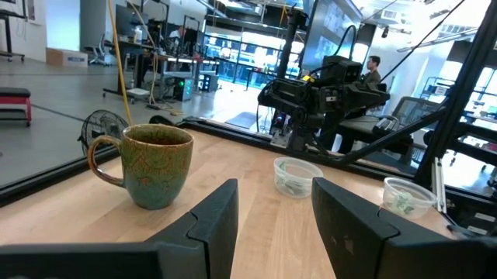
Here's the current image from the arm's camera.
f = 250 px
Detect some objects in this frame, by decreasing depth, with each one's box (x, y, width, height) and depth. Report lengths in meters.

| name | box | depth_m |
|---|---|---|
| black office chair | [84, 33, 26, 33] | 6.110 |
| cardboard box | [46, 48, 42, 19] | 5.645 |
| computer tower | [200, 74, 18, 18] | 5.599 |
| computer tower | [174, 78, 20, 24] | 5.318 |
| large monitor | [115, 5, 33, 34] | 4.284 |
| red stool | [0, 88, 32, 38] | 2.673 |
| black office chair | [337, 96, 103, 69] | 2.354 |
| black fan | [78, 110, 51, 45] | 1.759 |
| clear plastic container | [383, 177, 54, 42] | 0.532 |
| clear plastic container | [274, 157, 49, 41] | 0.504 |
| green ceramic mug | [88, 124, 105, 86] | 0.348 |

